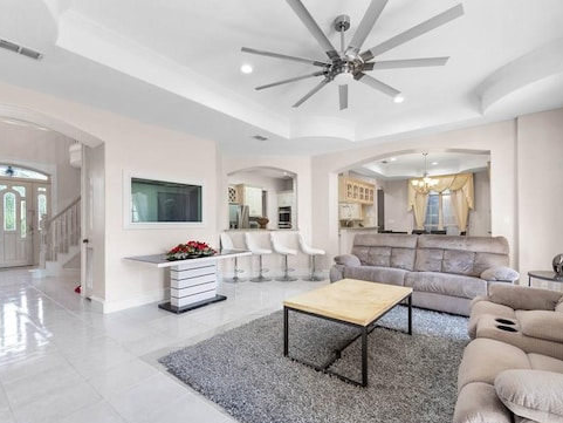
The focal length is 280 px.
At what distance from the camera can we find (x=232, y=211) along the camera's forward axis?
25.7 feet

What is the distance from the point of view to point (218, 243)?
5.31m

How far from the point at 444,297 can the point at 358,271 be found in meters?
1.15

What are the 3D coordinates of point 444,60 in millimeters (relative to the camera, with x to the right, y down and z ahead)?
(1372, -1261, 2334)

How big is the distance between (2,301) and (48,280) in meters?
1.61

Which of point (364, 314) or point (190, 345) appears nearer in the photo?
point (364, 314)

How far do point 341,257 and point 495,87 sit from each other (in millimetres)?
2946

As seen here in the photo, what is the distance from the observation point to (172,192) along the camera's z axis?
14.3 feet

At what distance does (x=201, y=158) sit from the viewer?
15.6 ft

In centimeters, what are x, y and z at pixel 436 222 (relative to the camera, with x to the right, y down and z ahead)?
(490, 35, 858)

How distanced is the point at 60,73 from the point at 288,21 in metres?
2.22

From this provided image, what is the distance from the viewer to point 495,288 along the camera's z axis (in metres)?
2.33

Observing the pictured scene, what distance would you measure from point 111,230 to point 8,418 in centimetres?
235

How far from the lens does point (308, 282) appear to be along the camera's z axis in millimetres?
5305

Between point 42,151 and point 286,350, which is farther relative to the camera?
point 42,151

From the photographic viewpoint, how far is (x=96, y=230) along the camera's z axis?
388 centimetres

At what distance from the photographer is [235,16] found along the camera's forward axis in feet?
7.82

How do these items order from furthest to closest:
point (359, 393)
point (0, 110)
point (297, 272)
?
1. point (297, 272)
2. point (0, 110)
3. point (359, 393)

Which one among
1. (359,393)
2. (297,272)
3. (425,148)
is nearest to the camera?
(359,393)

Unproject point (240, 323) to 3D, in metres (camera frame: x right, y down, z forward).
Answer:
(-0.45, 1.28, 3.09)

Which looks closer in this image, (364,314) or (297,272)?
(364,314)

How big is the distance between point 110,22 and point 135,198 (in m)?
2.11

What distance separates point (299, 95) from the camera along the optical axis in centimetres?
387
